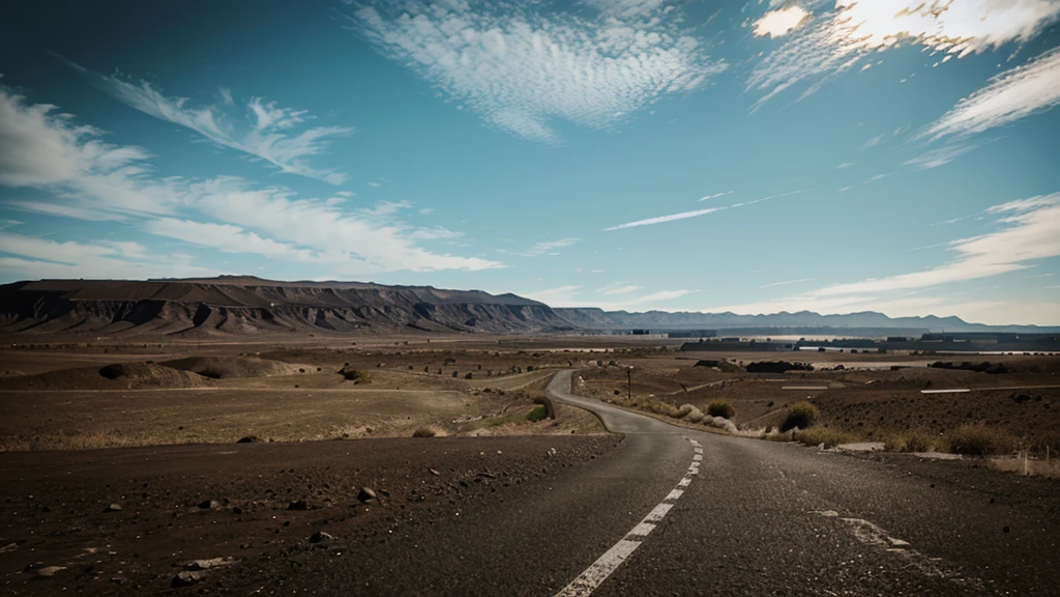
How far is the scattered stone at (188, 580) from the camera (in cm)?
517.6
